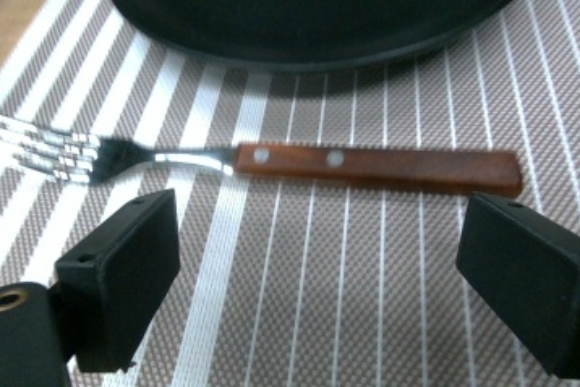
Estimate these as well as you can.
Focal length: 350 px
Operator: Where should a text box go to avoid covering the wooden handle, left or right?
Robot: Left
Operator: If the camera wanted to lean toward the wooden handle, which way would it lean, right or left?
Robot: Right
